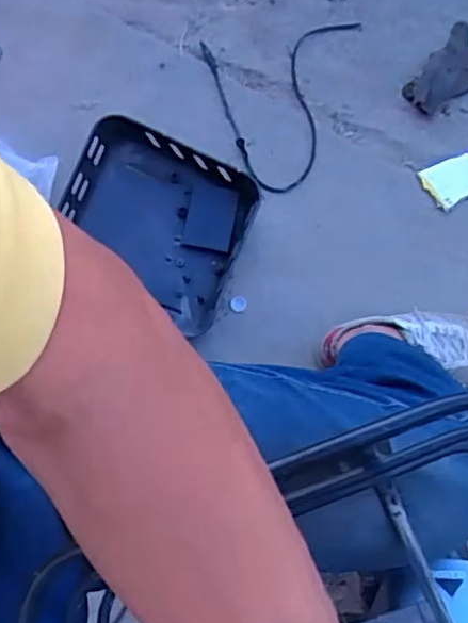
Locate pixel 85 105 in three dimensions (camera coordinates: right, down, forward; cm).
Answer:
(-23.9, -33.0, 108.4)

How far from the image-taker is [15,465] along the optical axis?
0.38 meters

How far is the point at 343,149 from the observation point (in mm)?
1051

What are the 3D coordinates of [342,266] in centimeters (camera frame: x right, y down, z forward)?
(15.8, -6.4, 97.3)

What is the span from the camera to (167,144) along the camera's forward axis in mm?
985

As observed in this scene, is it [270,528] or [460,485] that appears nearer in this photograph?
[270,528]

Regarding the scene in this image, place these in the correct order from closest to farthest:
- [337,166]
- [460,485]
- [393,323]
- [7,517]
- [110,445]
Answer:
[110,445], [7,517], [460,485], [393,323], [337,166]

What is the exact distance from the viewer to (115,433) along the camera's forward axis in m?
0.21

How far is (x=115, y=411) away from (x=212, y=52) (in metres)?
0.97

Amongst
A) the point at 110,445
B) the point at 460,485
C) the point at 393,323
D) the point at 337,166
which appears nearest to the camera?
the point at 110,445

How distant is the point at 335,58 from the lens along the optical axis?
1076 millimetres

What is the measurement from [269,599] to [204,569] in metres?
0.03

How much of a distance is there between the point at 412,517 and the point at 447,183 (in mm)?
686

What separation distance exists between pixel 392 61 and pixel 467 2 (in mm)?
171

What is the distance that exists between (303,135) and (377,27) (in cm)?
21.7

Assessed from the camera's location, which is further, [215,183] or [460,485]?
[215,183]

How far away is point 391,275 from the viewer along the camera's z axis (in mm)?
970

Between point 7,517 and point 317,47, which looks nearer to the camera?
point 7,517

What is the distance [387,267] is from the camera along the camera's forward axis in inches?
38.31

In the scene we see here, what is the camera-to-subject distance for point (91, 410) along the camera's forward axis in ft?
0.69

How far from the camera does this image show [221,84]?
1.06m

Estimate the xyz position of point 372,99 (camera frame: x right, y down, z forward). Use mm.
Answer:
(214, -328, 1054)

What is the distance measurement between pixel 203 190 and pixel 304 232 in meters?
0.16
